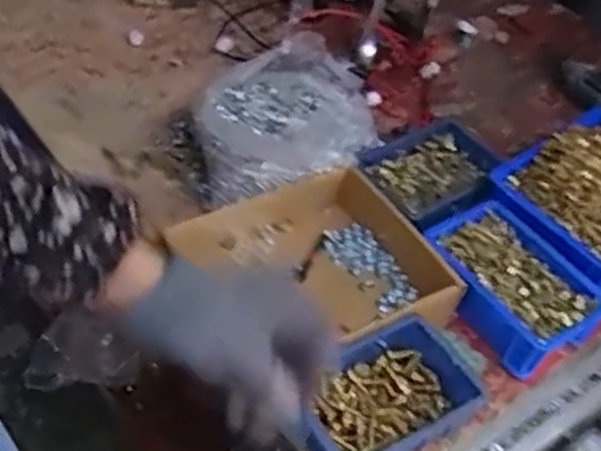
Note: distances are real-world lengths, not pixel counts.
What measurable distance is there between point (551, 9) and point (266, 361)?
2.884ft

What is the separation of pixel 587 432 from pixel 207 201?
41.2cm

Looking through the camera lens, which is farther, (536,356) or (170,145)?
(170,145)

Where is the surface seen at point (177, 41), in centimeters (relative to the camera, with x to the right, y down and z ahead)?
(-15.8, -23.8, 99.2)

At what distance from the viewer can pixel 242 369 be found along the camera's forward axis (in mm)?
452

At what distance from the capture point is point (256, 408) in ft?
1.49

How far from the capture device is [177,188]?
2.634ft

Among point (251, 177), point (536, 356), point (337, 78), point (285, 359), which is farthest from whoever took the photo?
point (337, 78)

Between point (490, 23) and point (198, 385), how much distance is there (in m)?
0.65

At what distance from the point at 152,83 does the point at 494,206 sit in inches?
16.37

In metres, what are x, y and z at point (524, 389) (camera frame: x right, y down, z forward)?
(0.191, 0.142, 0.712)

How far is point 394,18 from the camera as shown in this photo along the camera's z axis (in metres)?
1.03

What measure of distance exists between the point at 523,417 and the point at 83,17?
69.0 cm

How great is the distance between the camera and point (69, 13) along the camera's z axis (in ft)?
3.25

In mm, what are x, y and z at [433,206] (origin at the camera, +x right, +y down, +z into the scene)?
(134, -20, 830)

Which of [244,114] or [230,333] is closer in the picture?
[230,333]

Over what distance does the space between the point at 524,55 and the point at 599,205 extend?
14.41 inches

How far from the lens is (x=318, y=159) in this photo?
767 millimetres

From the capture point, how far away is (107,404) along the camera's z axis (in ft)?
3.85

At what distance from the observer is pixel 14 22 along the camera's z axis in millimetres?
958

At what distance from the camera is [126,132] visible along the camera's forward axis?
85.5 cm

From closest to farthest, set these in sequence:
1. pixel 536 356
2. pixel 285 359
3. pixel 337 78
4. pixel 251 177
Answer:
pixel 285 359 < pixel 536 356 < pixel 251 177 < pixel 337 78

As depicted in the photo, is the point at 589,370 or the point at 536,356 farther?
the point at 589,370
